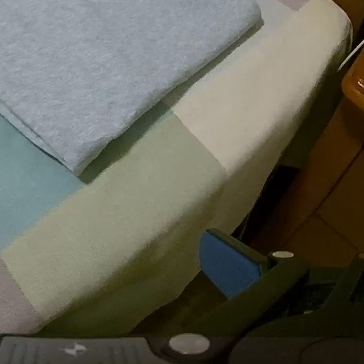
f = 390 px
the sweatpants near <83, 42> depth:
0.299 meters.
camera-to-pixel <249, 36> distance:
0.364 meters.
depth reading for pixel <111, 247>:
0.240 meters.
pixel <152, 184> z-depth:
0.267 meters.
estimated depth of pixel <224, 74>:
0.331 meters.
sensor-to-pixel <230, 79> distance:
0.329 meters.
